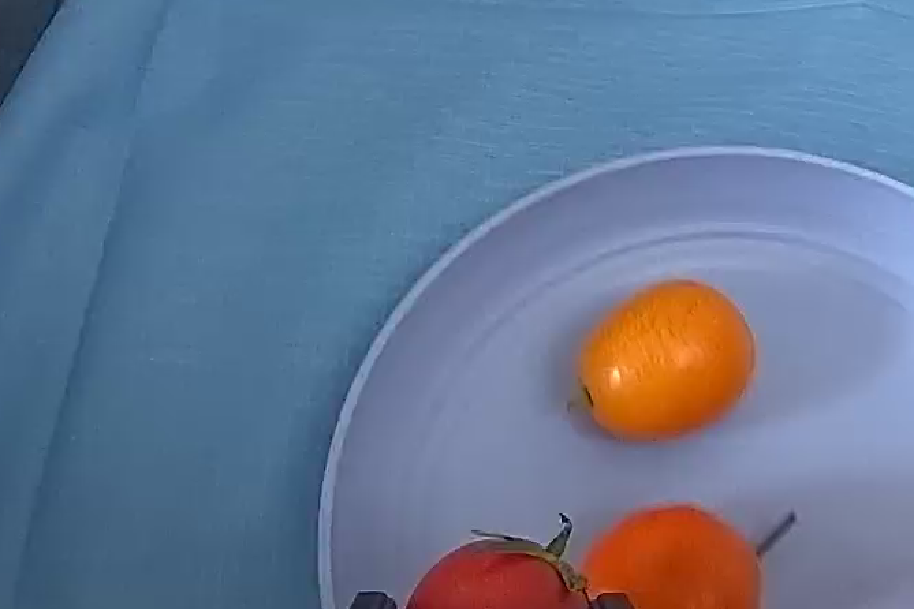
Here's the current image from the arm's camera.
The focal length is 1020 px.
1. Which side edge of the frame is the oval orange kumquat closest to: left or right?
Right.
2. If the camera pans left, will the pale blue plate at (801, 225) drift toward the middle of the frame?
No.
